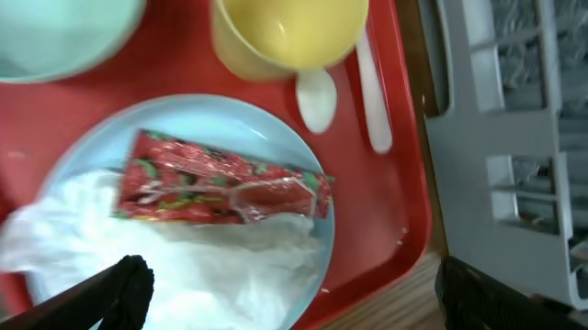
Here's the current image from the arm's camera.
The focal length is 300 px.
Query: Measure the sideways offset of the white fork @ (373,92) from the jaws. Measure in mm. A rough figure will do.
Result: Best guess: 66 mm right.
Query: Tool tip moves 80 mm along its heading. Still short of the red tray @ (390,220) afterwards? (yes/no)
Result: yes
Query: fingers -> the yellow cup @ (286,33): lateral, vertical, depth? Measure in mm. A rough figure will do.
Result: 6 mm left, 64 mm up and 168 mm forward to get there.
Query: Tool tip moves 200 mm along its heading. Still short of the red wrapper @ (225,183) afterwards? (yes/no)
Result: no
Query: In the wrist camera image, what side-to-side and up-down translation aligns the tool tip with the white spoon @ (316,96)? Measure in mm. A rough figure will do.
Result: Correction is 17 mm right and 19 mm up.
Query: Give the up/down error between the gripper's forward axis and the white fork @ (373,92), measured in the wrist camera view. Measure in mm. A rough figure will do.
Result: I'd say 18 mm up.
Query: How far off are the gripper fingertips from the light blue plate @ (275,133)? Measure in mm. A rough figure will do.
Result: approx 142 mm
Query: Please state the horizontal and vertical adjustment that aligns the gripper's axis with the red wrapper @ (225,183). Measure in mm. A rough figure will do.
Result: To center the red wrapper @ (225,183) on the tool axis, the gripper moves 45 mm left and 26 mm down.
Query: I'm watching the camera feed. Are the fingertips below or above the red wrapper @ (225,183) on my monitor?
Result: The fingertips appear below the red wrapper @ (225,183) in the frame.
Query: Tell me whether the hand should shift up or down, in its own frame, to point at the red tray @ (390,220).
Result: To aim directly at the red tray @ (390,220), the end effector must shift, in its own frame, down.
